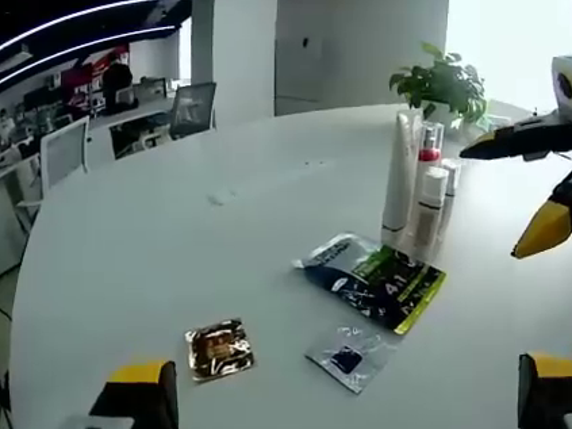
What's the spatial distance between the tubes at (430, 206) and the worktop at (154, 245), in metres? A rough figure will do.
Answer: About 0.39m.
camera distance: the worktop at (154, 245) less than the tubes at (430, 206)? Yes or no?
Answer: No
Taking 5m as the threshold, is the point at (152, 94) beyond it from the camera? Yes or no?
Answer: No
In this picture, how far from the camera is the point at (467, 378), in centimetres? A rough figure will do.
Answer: 19cm or so.
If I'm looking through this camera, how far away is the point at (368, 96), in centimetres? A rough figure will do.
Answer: 270cm from the camera.
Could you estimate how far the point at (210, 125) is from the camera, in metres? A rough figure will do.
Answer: The point at (210, 125) sits about 2.01m away.
